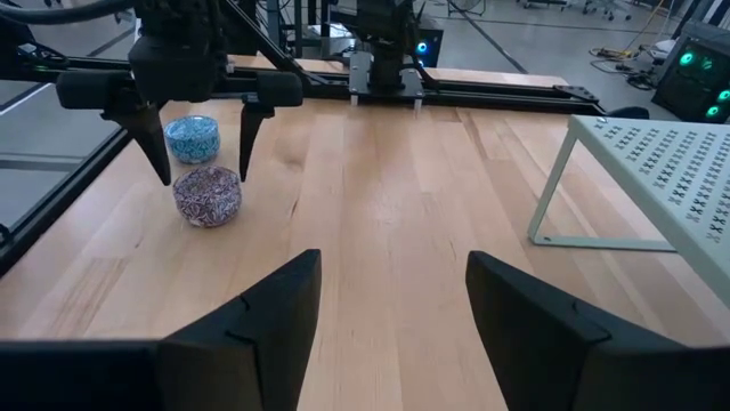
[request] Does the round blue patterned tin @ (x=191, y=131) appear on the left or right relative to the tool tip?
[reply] Left
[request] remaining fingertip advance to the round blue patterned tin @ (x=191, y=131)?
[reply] 347mm
